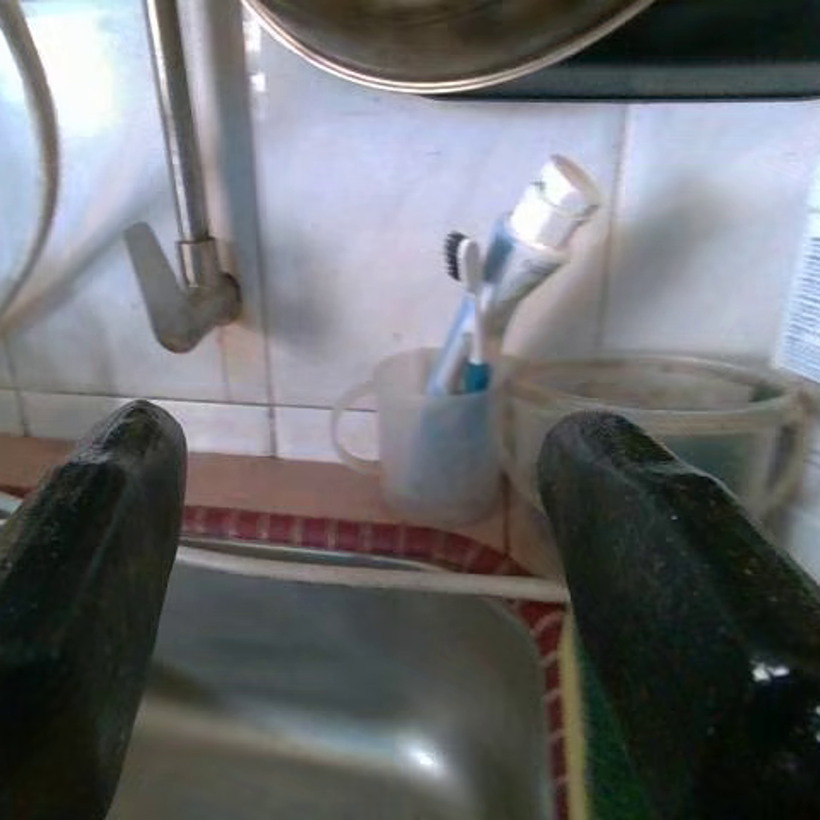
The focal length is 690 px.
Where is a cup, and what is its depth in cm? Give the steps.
Location: (438, 468)
Opposite edges: (369, 380), (495, 502)
Size in pixels = sqrt((495 - 369)^2 + (502 - 380)^2) = 175 px
Real size: about 9.3 cm
Distance = focal length * real size / size in pixels = 690 * 9.3 / 175 = 36.7 cm
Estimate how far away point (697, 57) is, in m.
0.283
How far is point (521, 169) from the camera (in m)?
0.348
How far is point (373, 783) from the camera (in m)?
0.397
